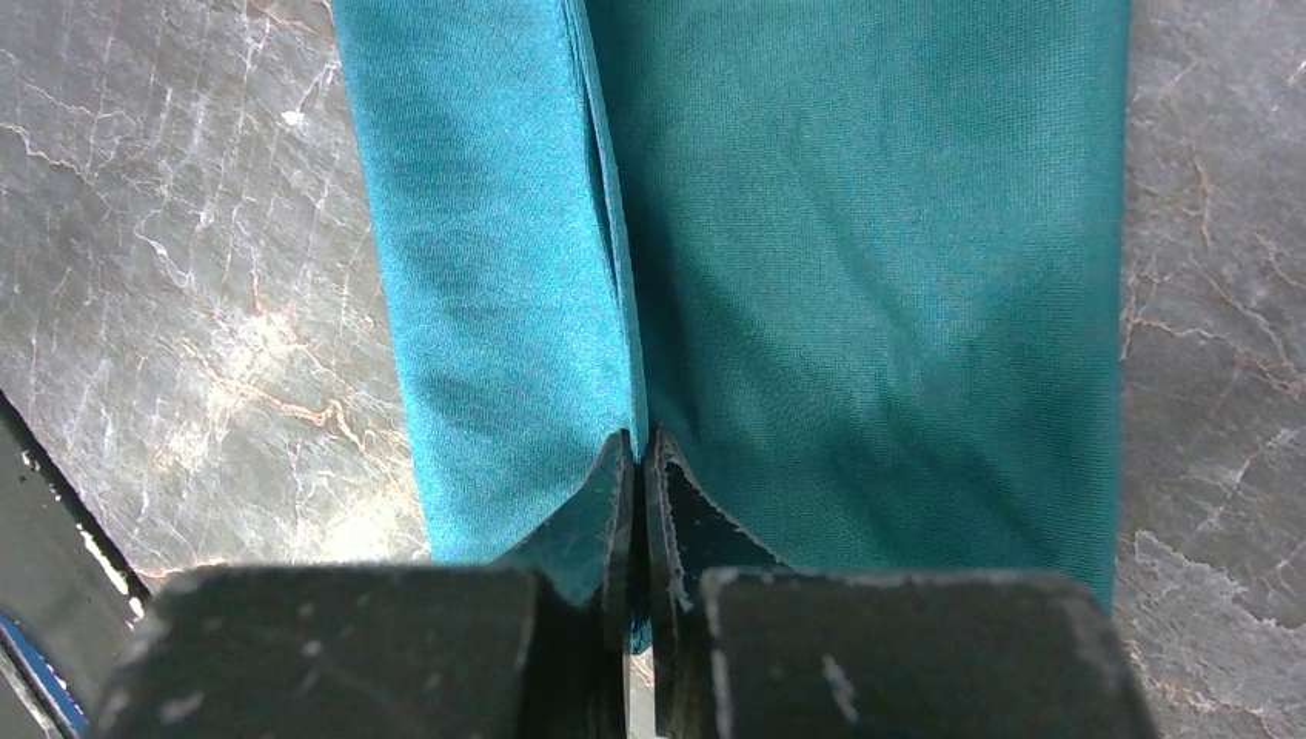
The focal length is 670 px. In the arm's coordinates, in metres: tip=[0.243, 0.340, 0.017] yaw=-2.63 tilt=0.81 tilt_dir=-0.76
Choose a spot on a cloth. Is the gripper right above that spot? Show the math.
Cloth: at (746, 211)
Where the gripper would land: (649, 441)
Error right in the picture ≈ 0.023 m
Error up in the picture ≈ 0.051 m
Picture right, in the arm's axes = (cos(yaw), sin(yaw)) = (cos(-2.63), sin(-2.63)) = (-0.872, -0.490)
Picture up, in the arm's axes = (-sin(yaw), cos(yaw)) = (0.490, -0.872)
Move = error right * picture right + error up * picture up = 0.023 * (-0.872, -0.490) + 0.051 * (0.490, -0.872) = (0.005, -0.056) m
Target = tip + move = (0.243, 0.340) + (0.005, -0.056) = (0.248, 0.284) m
Distance to move = sqrt(0.005^2 + (-0.056)^2) = 0.056 m
Lined up (within 0.02 m)? 0.056 >= 0.02, so no
